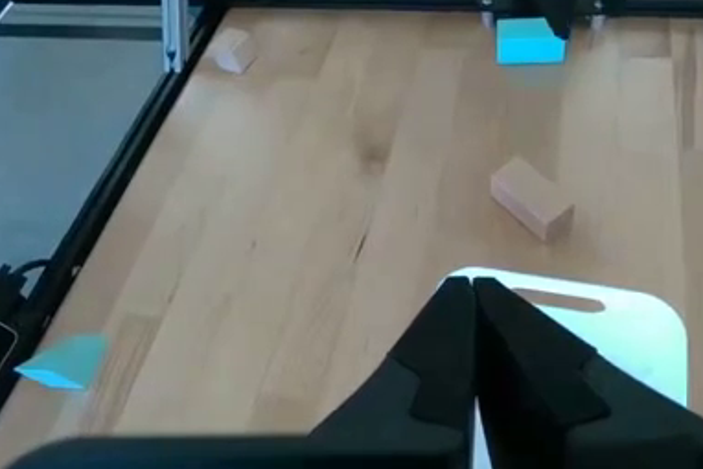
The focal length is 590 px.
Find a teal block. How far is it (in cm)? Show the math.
Pixel: (63, 368)
Opposite edges: (24, 362), (100, 362)
Span in pixels = 100 - 24 = 76 px
Actual span ≈ 5.8 cm
Depth = focal length · actual span / span in pixels = 590 · 5.8 / 76 = 45.0 cm
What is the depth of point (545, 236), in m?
0.448
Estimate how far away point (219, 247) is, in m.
0.495
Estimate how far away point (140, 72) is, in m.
1.845
